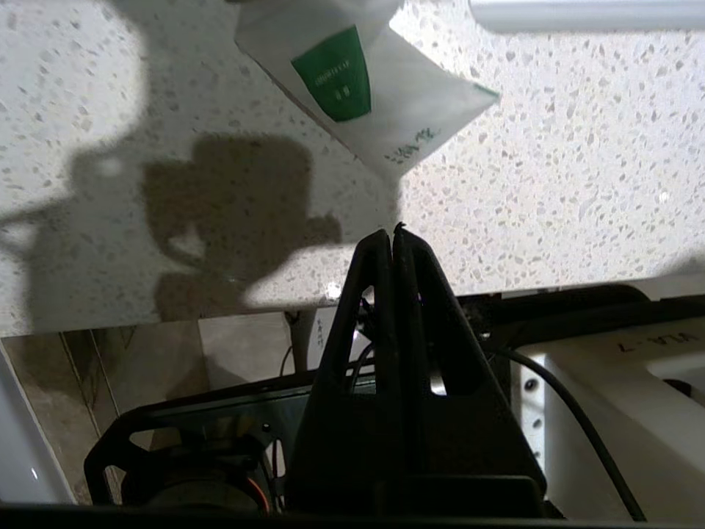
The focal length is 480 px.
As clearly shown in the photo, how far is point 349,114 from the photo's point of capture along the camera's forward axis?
17.7cm

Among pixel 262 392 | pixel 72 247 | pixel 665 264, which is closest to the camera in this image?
pixel 72 247

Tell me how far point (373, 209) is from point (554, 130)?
9.3cm

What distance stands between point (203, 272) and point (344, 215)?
0.075 meters

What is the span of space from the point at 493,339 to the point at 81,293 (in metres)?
0.288

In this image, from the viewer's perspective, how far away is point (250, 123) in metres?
0.203

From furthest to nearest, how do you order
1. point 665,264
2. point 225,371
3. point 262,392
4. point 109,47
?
point 225,371, point 262,392, point 665,264, point 109,47

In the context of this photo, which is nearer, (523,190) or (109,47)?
(109,47)

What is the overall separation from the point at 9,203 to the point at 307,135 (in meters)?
0.132

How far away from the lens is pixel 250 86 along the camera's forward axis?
0.196 m

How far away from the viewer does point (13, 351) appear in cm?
55.4

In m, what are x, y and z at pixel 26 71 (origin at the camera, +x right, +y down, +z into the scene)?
(-0.125, -0.074, 0.180)

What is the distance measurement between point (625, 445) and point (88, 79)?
0.337 meters

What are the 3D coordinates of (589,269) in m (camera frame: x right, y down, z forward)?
(0.133, 0.003, 0.267)

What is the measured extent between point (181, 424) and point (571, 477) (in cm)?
29.1

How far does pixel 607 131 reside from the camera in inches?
8.99

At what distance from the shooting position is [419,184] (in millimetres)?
227

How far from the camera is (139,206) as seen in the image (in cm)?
21.2

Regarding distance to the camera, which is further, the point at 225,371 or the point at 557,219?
the point at 225,371

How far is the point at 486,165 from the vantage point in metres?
0.228

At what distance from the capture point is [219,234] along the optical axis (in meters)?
0.224

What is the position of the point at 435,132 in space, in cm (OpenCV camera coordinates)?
(3.1, -5.0, 18.2)

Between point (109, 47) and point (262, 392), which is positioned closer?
point (109, 47)
